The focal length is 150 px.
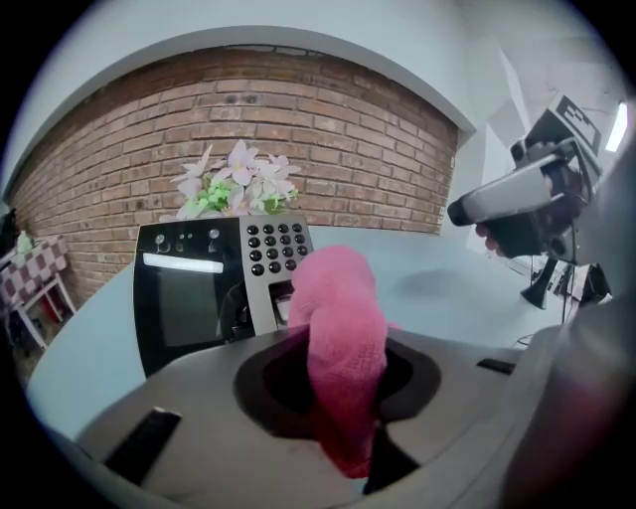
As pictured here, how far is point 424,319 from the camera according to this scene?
178mm

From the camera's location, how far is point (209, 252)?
0.311 ft

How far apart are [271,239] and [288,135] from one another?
1.577 ft

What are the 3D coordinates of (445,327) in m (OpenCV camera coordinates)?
(0.170, 0.107, 0.163)

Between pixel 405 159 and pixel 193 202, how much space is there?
2.437 ft

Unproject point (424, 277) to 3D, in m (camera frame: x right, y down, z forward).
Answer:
(0.214, 0.056, 0.284)

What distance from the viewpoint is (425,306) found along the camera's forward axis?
0.203 meters

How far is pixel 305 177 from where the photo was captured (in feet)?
1.593

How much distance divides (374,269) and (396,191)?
480mm

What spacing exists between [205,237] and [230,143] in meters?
0.481

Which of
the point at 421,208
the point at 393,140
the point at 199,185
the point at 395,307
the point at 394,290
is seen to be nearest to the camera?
the point at 199,185

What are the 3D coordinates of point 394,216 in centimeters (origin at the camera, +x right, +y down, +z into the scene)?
(31.9, -16.4, 64.5)

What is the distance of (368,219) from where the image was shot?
2.015ft

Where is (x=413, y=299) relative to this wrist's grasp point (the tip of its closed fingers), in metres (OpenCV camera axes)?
(0.137, 0.025, 0.107)

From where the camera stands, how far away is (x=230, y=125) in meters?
0.345

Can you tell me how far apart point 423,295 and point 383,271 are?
91 mm

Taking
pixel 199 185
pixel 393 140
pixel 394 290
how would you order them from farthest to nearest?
pixel 393 140, pixel 394 290, pixel 199 185

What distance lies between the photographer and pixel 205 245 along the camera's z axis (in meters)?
0.095

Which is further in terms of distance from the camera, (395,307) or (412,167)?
(412,167)

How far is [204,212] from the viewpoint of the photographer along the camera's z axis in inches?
5.81

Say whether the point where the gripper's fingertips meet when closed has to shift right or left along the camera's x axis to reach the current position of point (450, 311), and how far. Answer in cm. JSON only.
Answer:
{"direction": "right", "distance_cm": 19.7}

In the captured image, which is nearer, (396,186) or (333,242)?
(333,242)

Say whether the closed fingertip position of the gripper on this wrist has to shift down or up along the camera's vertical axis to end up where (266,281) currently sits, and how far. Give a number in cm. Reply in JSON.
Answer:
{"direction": "up", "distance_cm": 3.2}

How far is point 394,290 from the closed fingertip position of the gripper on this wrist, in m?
0.166

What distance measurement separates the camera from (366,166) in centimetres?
52.3

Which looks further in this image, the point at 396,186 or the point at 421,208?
the point at 421,208

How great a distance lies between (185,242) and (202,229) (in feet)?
0.054
